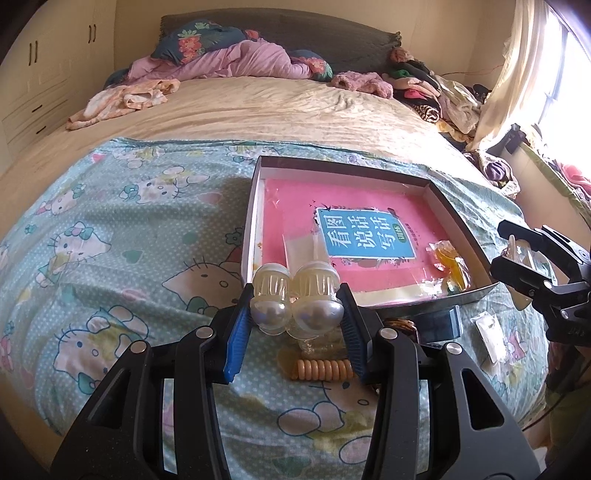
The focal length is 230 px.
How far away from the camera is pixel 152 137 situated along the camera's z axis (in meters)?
0.40

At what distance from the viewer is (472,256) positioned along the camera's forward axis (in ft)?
0.81

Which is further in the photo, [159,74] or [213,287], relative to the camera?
[159,74]

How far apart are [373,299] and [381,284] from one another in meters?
0.02

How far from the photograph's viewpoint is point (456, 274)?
223mm

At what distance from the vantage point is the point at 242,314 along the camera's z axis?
9.1 cm

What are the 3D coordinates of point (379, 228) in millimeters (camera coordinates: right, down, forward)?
(109, -10, 279)

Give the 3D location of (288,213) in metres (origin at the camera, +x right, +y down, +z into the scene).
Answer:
(-0.008, -0.028, 0.280)

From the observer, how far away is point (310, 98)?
0.77 m

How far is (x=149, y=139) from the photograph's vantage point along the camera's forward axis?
0.40 m

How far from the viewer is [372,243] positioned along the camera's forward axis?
0.26 meters

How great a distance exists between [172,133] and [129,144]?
10.2 centimetres

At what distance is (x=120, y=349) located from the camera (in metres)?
0.13

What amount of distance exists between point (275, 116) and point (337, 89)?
2.594 feet

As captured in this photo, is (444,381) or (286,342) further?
(286,342)

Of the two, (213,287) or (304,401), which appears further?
(213,287)

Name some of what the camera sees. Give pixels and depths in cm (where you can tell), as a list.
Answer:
- pink book [369, 236]: 26.5 cm
- pearly double-ball hair clip [295, 299]: 9.8 cm
- beige coil hair tie [325, 369]
- small white packet [492, 333]
- Hello Kitty sheet [110, 240]: 21.1 cm
- shallow open box [255, 206]

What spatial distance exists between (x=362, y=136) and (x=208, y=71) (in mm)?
1087
